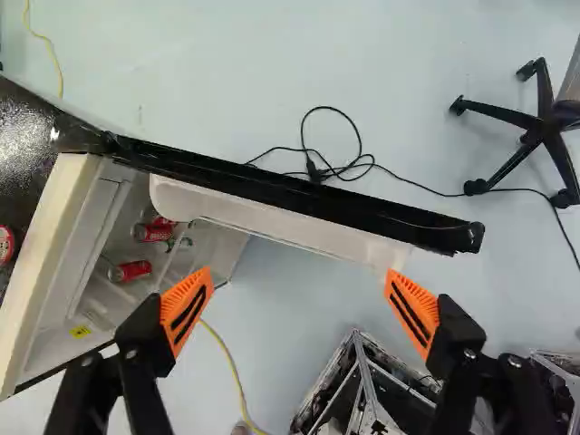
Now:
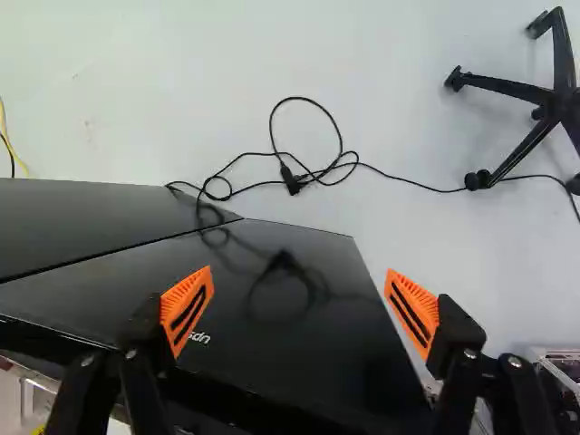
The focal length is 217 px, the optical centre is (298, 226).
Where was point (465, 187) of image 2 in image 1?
[464, 193]
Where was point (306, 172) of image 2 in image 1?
[328, 168]
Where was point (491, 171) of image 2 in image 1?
[487, 179]
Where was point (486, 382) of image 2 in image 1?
on the gripper
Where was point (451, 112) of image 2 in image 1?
[454, 131]
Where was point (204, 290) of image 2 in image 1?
on the gripper
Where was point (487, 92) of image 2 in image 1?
[485, 118]
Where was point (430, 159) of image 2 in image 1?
[435, 167]
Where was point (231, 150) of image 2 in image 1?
[265, 144]
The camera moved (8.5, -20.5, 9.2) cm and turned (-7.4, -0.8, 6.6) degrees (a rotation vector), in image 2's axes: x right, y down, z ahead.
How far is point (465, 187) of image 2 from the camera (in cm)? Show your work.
Match in image 1: (464, 193)
Lens distortion: small
With the camera's turn undone = (464, 193) rotated by (7.4, 0.8, -6.6) degrees = (468, 143)
Disparity in y = 143 - 187 = -44 px
Pixels from centre = 143 - 226 = -83 px
Depth = (focal length * move down - pixels from centre * move ahead) / disparity = (217 * (-20.5) - (-83) * 9.2) / (-44) = (-4448.5 - (-763.6)) / (-44) = -3684.9 / (-44) = 83.7 cm
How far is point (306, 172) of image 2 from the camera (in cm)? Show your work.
Match in image 1: (328, 168)
Lens distortion: small
With the camera's turn undone = (328, 168) rotated by (7.4, 0.8, -6.6) degrees = (324, 133)
Disparity in y = 133 - 172 = -39 px
Pixels from centre = 133 - 226 = -93 px
Depth = (focal length * move down - pixels from centre * move ahead) / disparity = (217 * (-20.5) - (-93) * 9.2) / (-39) = (-4448.5 - (-855.6)) / (-39) = -3592.9 / (-39) = 92.1 cm
